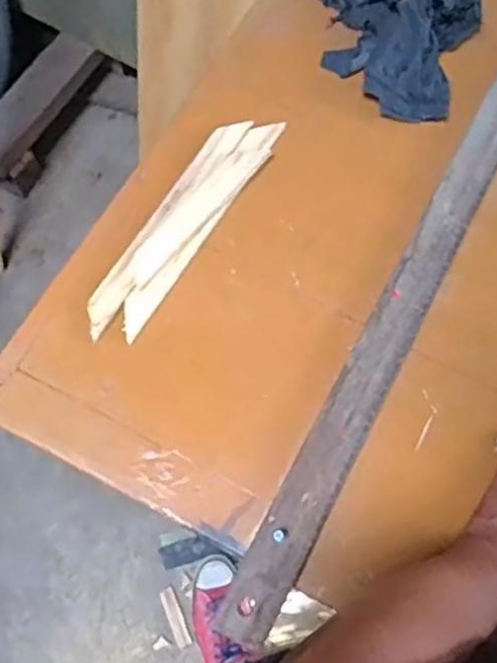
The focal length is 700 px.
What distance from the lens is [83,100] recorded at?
173.3 centimetres

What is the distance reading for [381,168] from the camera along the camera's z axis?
73.9 cm

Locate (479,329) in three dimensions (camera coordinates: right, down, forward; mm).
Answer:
(232, -2, 688)

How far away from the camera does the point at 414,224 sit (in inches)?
28.02

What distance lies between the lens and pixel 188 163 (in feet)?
2.493

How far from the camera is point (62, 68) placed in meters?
1.605

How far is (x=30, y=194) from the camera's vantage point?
64.27 inches

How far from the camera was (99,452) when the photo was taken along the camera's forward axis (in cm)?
65.1

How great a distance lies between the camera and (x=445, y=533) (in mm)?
652

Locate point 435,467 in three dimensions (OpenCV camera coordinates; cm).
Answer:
(18.0, 13.0, 66.0)

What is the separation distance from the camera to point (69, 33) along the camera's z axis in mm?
1572

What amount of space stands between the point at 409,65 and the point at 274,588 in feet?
1.832

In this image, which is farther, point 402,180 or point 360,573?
point 402,180

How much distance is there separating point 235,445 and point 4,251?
3.660 feet

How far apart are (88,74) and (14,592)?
112.9cm

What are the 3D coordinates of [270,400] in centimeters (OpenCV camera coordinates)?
(2.3, 6.7, 68.7)

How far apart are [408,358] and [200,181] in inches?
11.08

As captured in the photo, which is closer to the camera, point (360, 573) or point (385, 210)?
point (360, 573)

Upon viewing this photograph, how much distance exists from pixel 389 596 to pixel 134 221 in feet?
1.537

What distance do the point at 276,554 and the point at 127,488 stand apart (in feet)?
0.485
